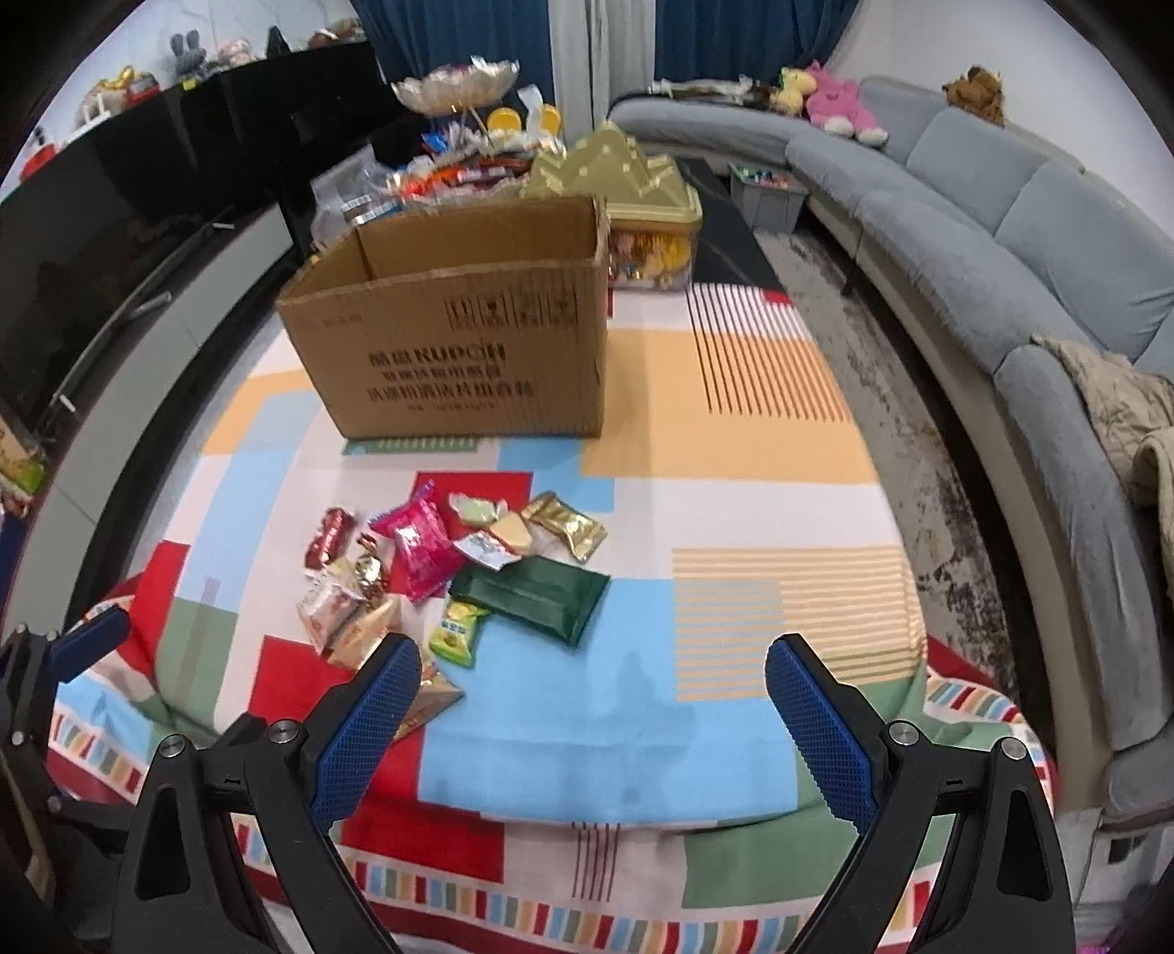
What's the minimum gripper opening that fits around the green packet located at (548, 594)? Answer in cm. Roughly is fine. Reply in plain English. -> Around 4cm, I'd say.
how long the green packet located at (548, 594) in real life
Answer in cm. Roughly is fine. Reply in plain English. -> Best guess, 9cm.
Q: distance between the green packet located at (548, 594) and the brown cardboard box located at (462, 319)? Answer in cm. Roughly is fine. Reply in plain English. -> roughly 18cm
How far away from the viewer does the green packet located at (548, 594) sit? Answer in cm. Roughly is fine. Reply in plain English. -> The green packet located at (548, 594) sits about 27cm away.
